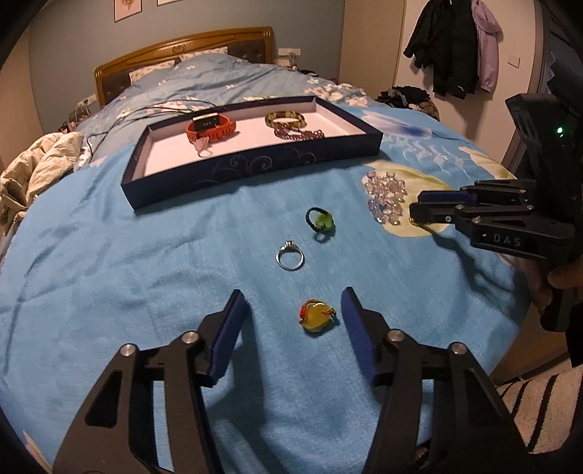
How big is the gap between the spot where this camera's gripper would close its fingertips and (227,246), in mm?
62

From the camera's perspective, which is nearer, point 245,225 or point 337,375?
point 337,375

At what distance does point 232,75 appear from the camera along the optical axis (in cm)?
103.6

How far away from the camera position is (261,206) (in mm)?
189

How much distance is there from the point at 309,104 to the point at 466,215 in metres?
0.337

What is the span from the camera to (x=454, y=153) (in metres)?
0.308

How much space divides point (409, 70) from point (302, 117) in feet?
6.132

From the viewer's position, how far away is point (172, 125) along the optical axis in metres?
0.290

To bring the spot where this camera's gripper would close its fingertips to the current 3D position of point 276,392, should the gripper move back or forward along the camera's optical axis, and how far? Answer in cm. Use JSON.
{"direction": "back", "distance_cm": 3.6}

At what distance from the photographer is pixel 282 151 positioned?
21.3 centimetres

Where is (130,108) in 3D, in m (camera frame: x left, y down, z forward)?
(0.663, -0.520, 0.621)

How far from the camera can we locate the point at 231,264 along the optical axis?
14.8 cm

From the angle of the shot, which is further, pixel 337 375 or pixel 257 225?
pixel 257 225

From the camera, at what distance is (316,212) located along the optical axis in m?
0.187

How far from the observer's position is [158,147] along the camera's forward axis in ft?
0.898

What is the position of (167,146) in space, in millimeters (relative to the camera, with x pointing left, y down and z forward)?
(183, -129, 272)

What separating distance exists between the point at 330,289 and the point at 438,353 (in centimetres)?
8.2

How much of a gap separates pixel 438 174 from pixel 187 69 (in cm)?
180.1

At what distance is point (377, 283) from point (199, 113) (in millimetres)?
346

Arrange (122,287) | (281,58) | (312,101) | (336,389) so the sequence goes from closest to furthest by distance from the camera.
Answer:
(336,389) < (122,287) < (312,101) < (281,58)

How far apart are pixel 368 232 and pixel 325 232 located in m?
0.036

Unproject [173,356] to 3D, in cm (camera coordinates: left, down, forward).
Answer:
(4.2, 4.2, 6.2)

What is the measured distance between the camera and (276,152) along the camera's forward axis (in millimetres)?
210

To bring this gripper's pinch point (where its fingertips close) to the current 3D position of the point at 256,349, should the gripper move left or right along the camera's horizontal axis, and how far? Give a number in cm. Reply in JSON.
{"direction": "left", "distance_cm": 2.0}

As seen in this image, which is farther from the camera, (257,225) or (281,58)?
(281,58)

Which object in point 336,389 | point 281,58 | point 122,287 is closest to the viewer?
point 336,389

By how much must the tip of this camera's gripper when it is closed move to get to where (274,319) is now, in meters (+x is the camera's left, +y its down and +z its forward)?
(0.010, 0.014, -0.006)
